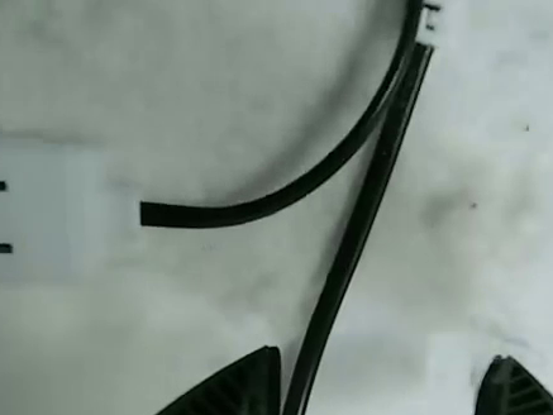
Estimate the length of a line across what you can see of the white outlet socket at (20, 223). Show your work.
Physical size ≈ 3.2 cm
Edge pixels: (20, 138), (20, 280)
Size in the image = 280 − 138 = 142 px
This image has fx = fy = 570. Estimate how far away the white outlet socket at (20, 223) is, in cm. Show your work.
Depth = focal length × physical size / size in the image = 570 × 3.2 / 142 = 12.8 cm
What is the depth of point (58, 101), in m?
0.127
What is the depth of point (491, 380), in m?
0.116
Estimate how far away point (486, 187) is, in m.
0.133
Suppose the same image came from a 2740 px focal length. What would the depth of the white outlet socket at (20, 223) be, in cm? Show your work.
Depth = focal length × physical size / size in the image = 2740 × 3.2 / 142 = 61.7 cm
